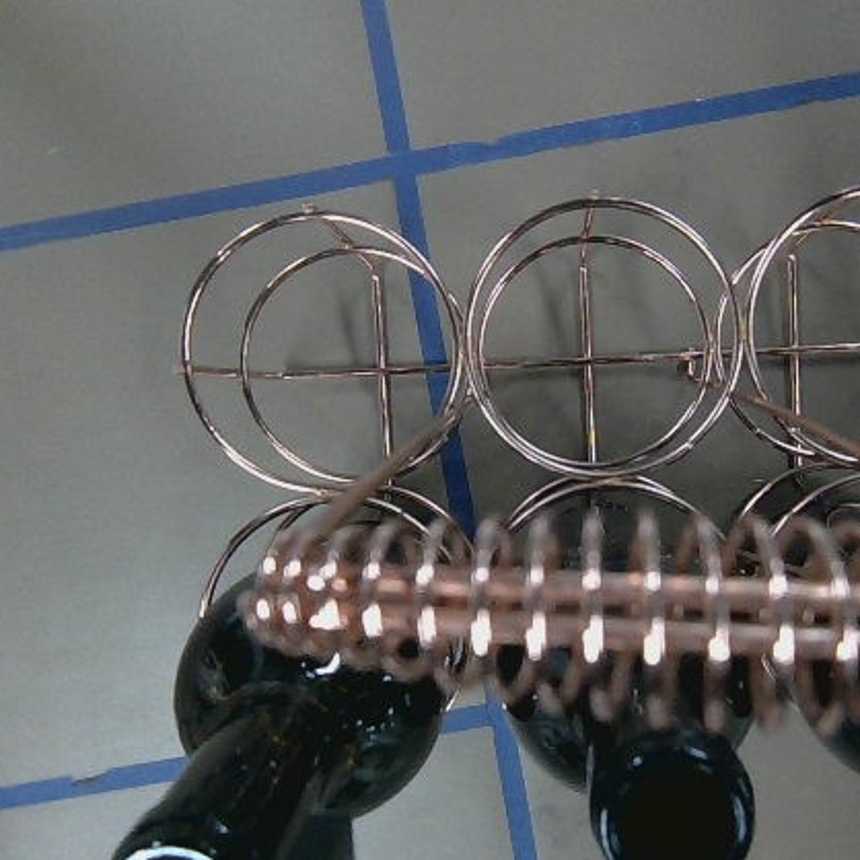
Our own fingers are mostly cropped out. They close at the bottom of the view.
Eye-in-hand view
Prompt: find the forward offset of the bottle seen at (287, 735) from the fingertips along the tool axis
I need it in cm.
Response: Along the tool axis, the bottle seen at (287, 735) sits beyond the tool tip by 3.8 cm.

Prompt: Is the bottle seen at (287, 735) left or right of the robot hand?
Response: Aligning the TCP with the bottle seen at (287, 735) requires a shift to the left.

